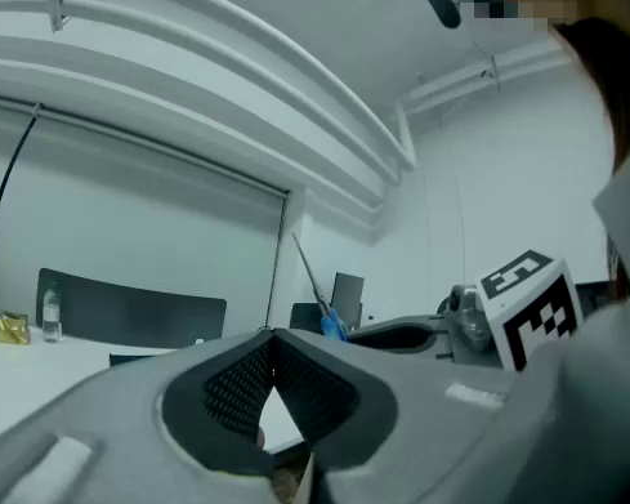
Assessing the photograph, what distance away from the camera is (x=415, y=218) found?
1909 mm

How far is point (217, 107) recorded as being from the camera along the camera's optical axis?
84.7cm

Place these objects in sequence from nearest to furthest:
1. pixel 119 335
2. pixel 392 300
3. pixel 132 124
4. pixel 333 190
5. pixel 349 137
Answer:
1. pixel 119 335
2. pixel 132 124
3. pixel 349 137
4. pixel 333 190
5. pixel 392 300

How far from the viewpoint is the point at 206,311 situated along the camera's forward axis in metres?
0.781

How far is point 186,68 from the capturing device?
621 millimetres

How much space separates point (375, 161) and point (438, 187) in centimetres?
90.6

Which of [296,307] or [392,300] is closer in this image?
[296,307]

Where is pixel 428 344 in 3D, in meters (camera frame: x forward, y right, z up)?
(0.146, 0.093, -0.075)

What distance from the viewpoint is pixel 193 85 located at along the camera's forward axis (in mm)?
672

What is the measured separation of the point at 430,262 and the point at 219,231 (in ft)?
5.954

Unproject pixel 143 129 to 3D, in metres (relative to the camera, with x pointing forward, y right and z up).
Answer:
(0.674, -0.902, 0.663)

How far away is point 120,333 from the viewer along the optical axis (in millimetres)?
512

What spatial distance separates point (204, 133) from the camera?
81.9cm

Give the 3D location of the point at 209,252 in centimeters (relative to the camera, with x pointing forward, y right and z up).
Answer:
(104.2, -62.2, -0.7)

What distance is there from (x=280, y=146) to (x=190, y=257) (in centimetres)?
94.5

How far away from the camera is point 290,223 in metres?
1.379

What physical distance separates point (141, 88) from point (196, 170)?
0.584m

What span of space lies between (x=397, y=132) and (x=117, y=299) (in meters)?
2.646

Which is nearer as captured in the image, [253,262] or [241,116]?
[241,116]

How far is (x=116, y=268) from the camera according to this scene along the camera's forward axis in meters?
0.668

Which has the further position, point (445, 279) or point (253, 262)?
point (445, 279)

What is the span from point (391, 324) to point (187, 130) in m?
1.152

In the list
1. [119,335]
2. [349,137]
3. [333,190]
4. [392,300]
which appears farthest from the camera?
[392,300]
